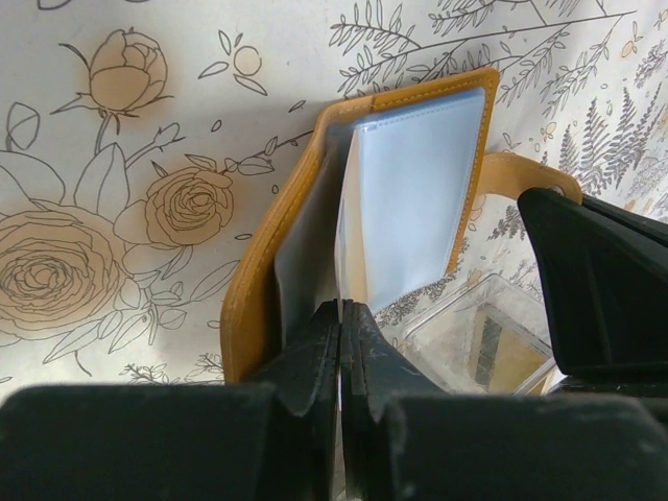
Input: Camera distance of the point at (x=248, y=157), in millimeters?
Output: Around 134mm
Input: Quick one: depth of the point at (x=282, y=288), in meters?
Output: Around 0.118m
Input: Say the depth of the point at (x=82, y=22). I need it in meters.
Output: Around 0.095m
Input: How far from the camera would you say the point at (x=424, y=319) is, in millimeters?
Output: Around 253mm
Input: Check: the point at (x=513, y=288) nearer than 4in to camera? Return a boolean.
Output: False
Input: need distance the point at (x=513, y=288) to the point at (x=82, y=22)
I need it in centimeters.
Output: Around 24.8cm
